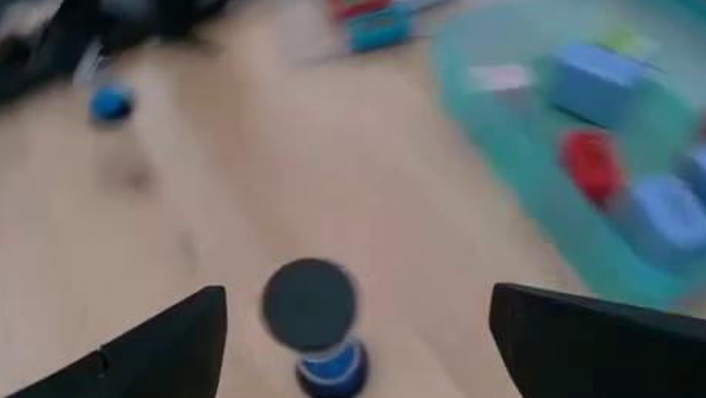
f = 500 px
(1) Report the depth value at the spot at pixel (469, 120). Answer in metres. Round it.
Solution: ~0.39m
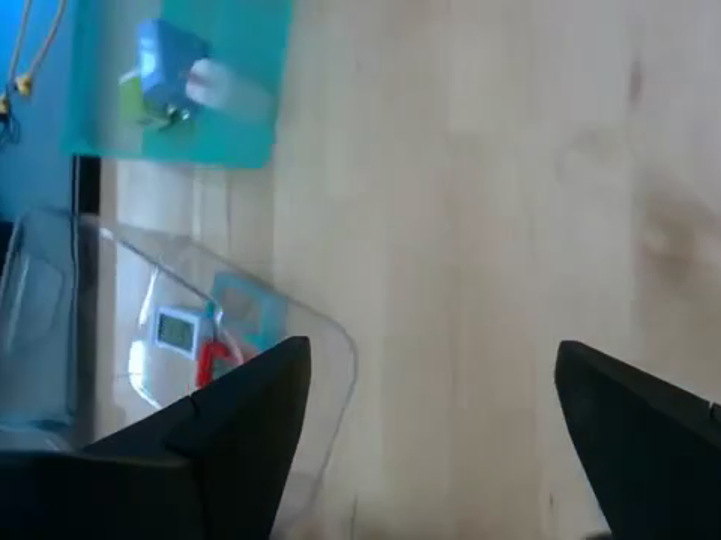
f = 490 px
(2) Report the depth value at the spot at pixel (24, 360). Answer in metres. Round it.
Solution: ~0.40m
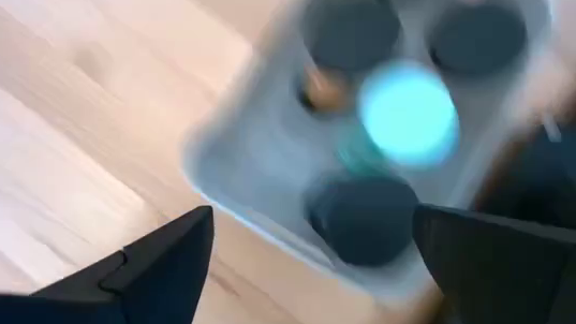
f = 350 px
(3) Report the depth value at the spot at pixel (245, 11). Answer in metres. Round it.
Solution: ~0.27m
